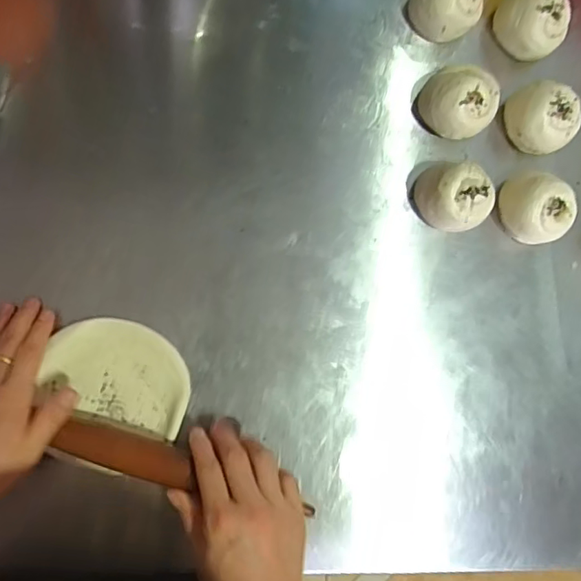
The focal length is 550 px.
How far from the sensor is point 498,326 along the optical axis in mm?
537

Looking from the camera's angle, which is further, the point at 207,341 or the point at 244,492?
the point at 207,341

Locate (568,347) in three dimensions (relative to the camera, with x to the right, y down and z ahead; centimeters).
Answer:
(27.7, 5.6, 54.6)

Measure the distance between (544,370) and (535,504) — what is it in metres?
0.126

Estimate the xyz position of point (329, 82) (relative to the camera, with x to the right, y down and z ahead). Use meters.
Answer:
(0.038, -0.205, 0.542)

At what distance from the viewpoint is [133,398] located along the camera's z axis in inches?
18.71

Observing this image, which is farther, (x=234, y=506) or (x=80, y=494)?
(x=80, y=494)

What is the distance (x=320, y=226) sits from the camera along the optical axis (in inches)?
20.66

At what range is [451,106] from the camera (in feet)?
1.667

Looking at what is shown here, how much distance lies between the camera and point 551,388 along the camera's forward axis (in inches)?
21.18

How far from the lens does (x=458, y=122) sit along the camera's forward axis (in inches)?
20.32

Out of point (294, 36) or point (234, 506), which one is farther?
point (294, 36)

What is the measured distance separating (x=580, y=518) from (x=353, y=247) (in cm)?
34.0

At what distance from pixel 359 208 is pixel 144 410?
0.272 meters

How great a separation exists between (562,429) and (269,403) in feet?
0.944

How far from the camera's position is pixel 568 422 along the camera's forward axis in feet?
1.764

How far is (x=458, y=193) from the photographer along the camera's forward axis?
1.622 ft

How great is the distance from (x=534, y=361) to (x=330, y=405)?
0.209 meters

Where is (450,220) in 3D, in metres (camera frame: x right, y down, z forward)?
(0.147, -0.064, 0.505)

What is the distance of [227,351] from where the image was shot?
502 mm

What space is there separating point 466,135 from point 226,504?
40.0cm
